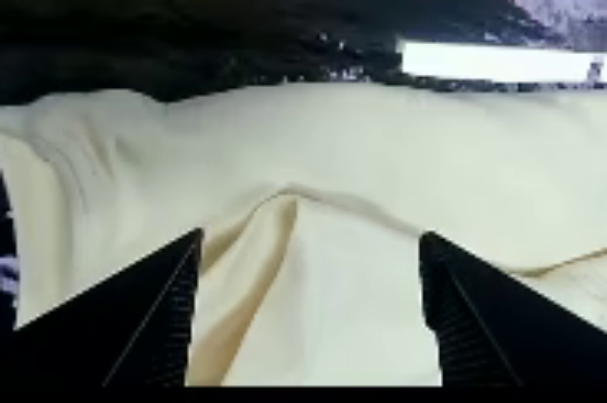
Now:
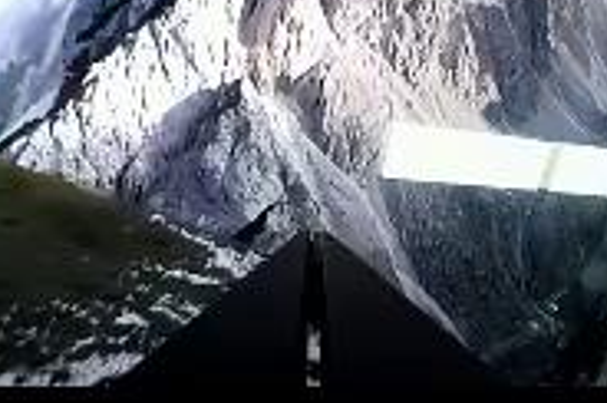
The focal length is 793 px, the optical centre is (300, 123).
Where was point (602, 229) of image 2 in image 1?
out of view
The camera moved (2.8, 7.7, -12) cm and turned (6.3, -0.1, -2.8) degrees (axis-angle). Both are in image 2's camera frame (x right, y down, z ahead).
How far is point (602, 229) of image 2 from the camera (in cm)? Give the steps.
In image 1: out of view, so can't triangulate
Depth by eye ~ 62.4 cm
